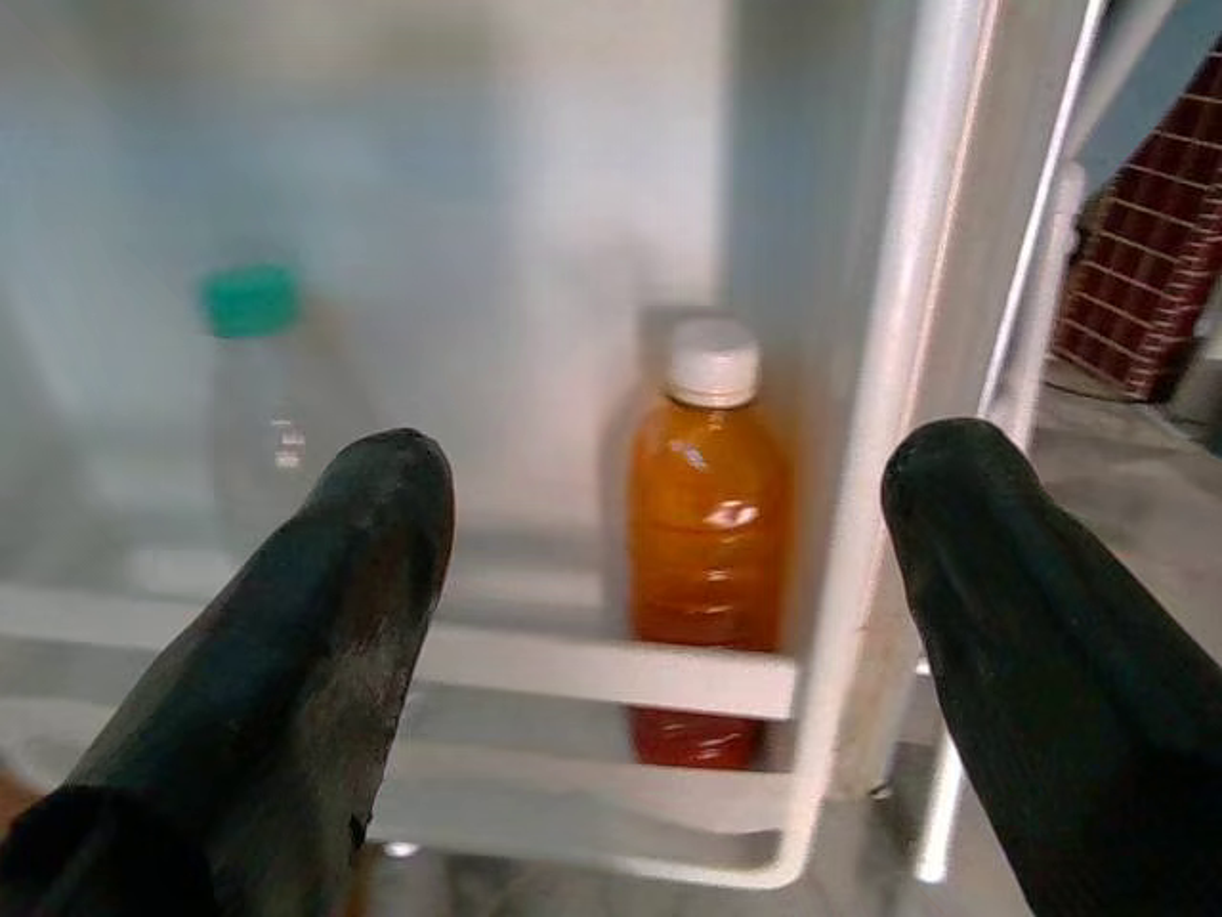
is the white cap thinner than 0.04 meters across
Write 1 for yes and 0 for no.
1
